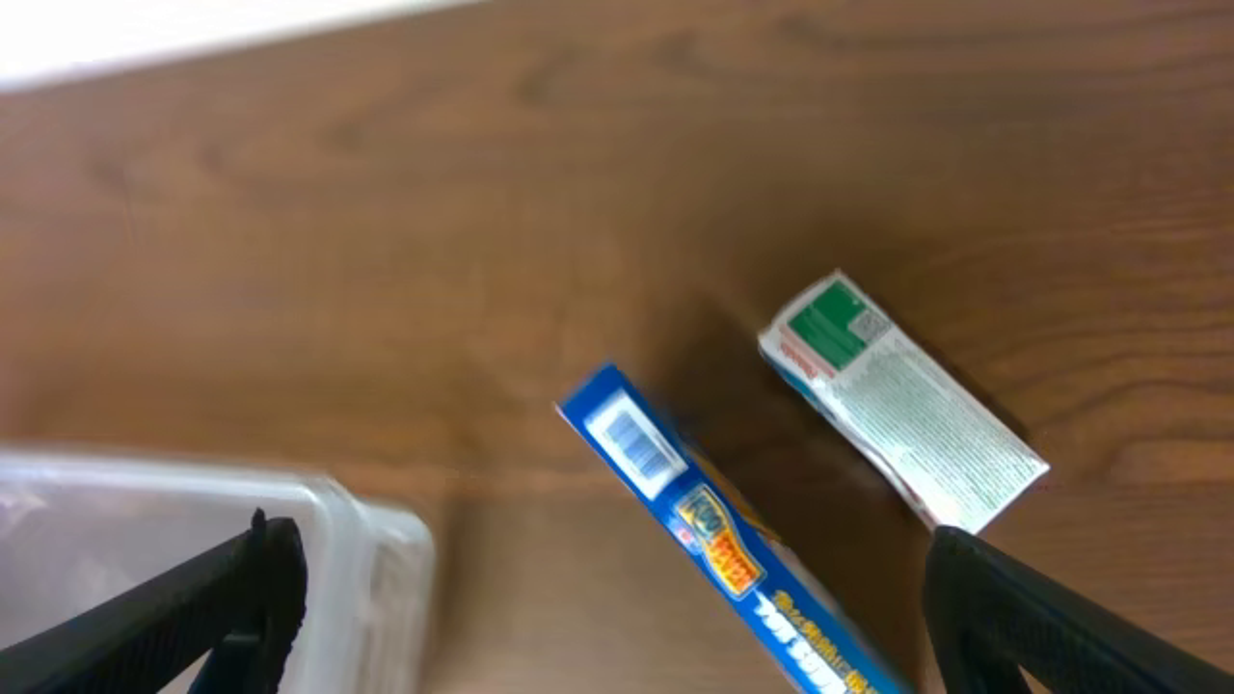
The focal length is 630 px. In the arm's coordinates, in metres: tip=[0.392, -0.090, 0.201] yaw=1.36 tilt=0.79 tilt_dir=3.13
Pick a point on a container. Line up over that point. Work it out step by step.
Container: at (108, 519)
Where the gripper would land: (702, 571)
Offset right in the image ≈ -0.346 m
Offset up in the image ≈ 0.026 m
Image right, in the arm's axes = (cos(yaw), sin(yaw)) = (cos(1.36), sin(1.36)) = (0.209, 0.978)
Image up, in the arm's axes = (-sin(yaw), cos(yaw)) = (-0.978, 0.209)
Move = offset right × image right + offset up × image up = -0.346 × (0.209, 0.978) + 0.026 × (-0.978, 0.209) = (-0.098, -0.333) m
New position = tip + move = (0.392, -0.090) + (-0.098, -0.333) = (0.294, -0.423) m
Length of the move = √((-0.098)² + (-0.333)²) = 0.347 m
Already lined up (within 0.02 m)? 0.347 ≥ 0.02, so no
